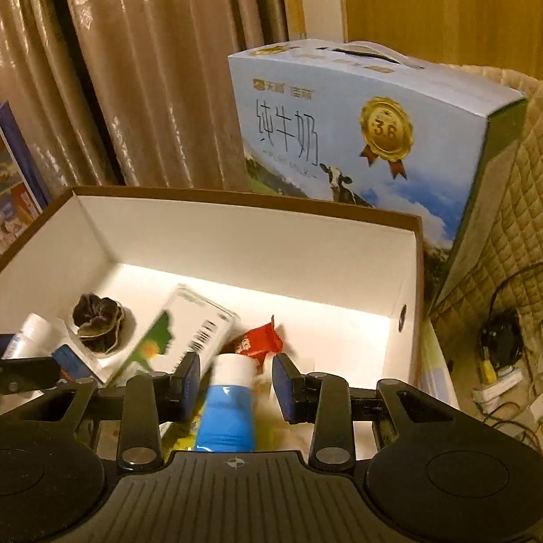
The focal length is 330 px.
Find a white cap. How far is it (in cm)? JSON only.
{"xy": [232, 369], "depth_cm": 21.8}
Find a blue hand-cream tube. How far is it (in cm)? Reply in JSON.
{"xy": [227, 415], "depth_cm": 20.0}
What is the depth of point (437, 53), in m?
0.279
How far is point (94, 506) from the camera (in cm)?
4.2
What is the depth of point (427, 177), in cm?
18.8
